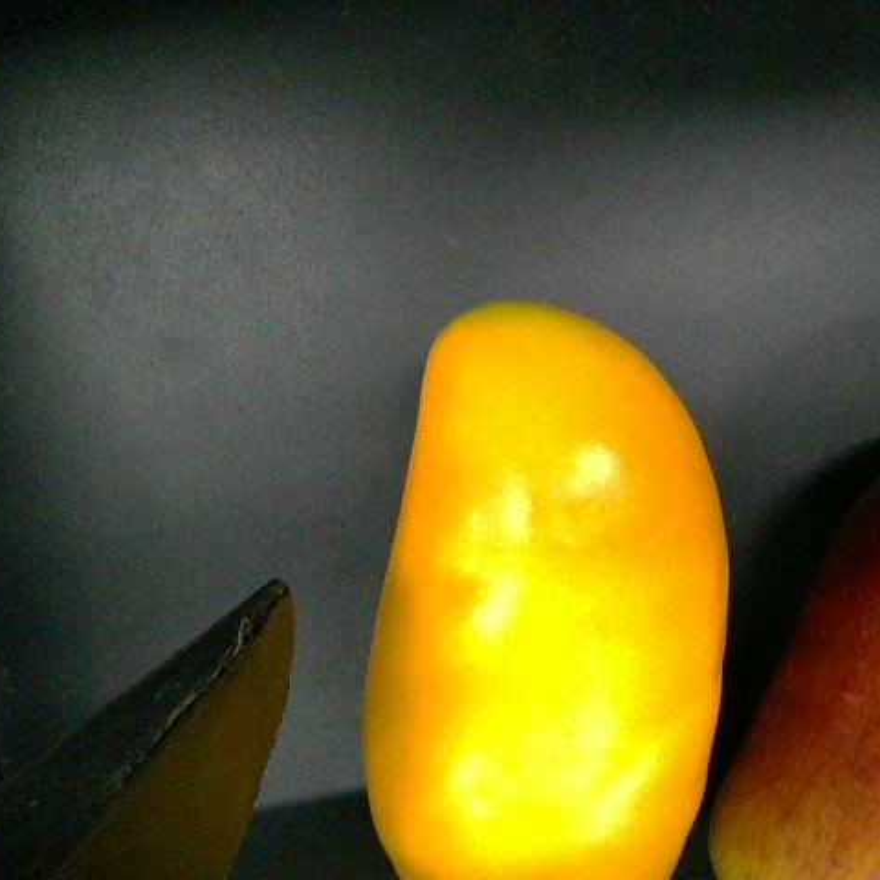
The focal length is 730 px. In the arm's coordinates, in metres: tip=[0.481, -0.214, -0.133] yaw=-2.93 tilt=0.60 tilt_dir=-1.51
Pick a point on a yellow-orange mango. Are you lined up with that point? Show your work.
Yellow-orange mango: pixel (543, 605)
Going straight down, the gripper lands at: (583, 607)
Error right in the image ≈ -0.005 m
Error up in the image ≈ 0.000 m
Image right, in the arm's axes = (cos(yaw), sin(yaw)) = (cos(-2.93), sin(-2.93)) = (-0.978, -0.210)
Image up, in the arm's axes = (-sin(yaw), cos(yaw)) = (0.210, -0.978)
Move = error right · image right + error up · image up = -0.005 · (-0.978, -0.210) + 0.000 · (0.210, -0.978) = (0.005, 0.001) m
New position = tip + move = (0.481, -0.214) + (0.005, 0.001) = (0.486, -0.213) m
Distance to move = √(0.005² + 0.001²) = 0.005 m
Lined up (within 0.02 m)? 0.005 < 0.02, so yes
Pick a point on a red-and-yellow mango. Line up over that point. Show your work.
Red-and-yellow mango: pixel (844, 697)
Going straight down, the gripper lands at: (583, 607)
Error right in the image ≈ 0.049 m
Error up in the image ≈ -0.018 m
Image right, in the arm's axes = (cos(yaw), sin(yaw)) = (cos(-2.93), sin(-2.93)) = (-0.978, -0.210)
Image up, in the arm's axes = (-sin(yaw), cos(yaw)) = (0.210, -0.978)
Move = error right · image right + error up · image up = 0.049 · (-0.978, -0.210) + (-0.018) · (0.210, -0.978) = (-0.052, 0.007) m
New position = tip + move = (0.481, -0.214) + (-0.052, 0.007) = (0.429, -0.207) m
Distance to move = √((-0.052)² + 0.007²) = 0.052 m
Already lined up (within 0.02 m)? 0.052 ≥ 0.02, so no
